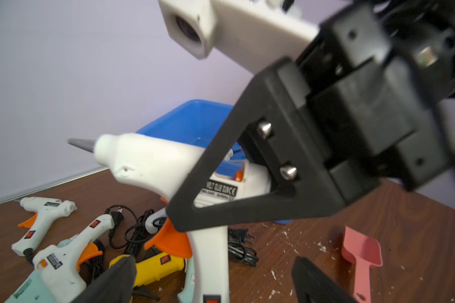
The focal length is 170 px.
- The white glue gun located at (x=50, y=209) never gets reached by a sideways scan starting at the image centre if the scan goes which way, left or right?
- Right
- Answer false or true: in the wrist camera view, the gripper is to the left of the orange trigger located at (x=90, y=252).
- False
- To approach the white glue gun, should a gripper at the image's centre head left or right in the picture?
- Left
